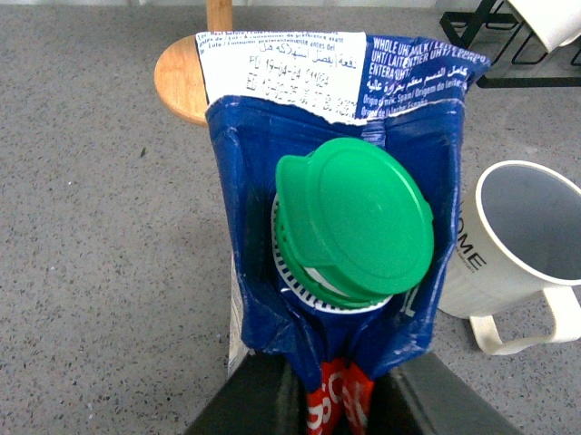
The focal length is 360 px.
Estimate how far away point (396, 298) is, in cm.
7.3
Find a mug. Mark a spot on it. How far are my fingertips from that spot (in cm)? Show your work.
Where the fingertips would meet: pixel (326, 288), depth ≈ 10.2 cm
Mug: pixel (523, 208), depth ≈ 25.2 cm
Ahead = object depth - fingertip depth = 25.2 - 10.2 = 15.0 cm
Right of the fingertips ≈ 15.3 cm
Down from the fingertips ≈ -2.8 cm
Distance = √(ahead² + right² + down²) = √(15.0² + 15.3² + (-2.8)²) = 21.6 cm
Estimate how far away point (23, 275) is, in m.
0.250
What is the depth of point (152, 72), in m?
0.367
